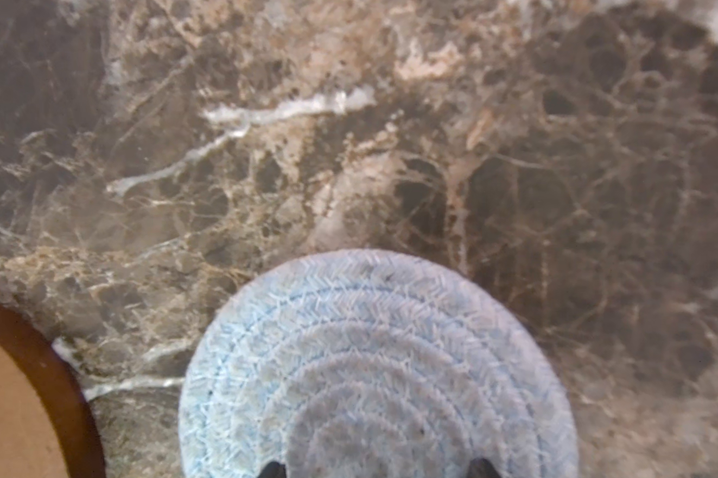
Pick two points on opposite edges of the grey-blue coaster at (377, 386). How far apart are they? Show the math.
Actual size ≈ 10.9 cm
Edges: (179, 424), (574, 424)
Size in the image = 574 − 179 = 395 px
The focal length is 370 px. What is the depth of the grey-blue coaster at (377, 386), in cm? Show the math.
Distance from the camera = focal length × actual size / size in the image = 370 × 10.9 / 395 = 10.2 cm
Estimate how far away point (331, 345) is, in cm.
9.5
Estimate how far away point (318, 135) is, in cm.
9.6
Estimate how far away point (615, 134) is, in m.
0.085
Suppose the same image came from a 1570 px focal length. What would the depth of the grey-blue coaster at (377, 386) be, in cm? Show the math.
Distance from the camera = focal length × actual size / size in the image = 1570 × 10.9 / 395 = 43.3 cm
